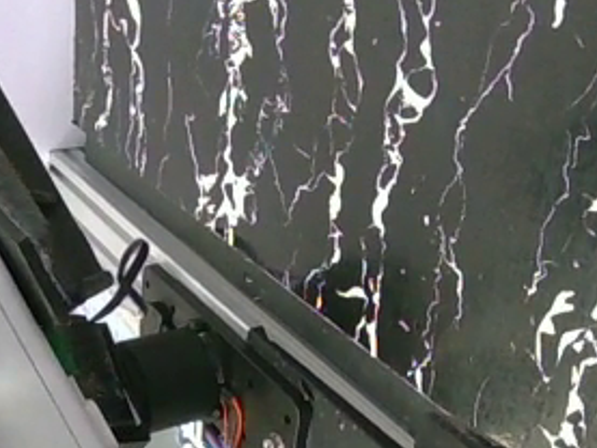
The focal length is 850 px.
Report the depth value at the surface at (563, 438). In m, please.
0.343 metres
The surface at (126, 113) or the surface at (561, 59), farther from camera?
the surface at (126, 113)
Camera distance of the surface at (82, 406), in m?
0.124 metres
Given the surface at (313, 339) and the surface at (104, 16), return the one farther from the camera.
the surface at (104, 16)
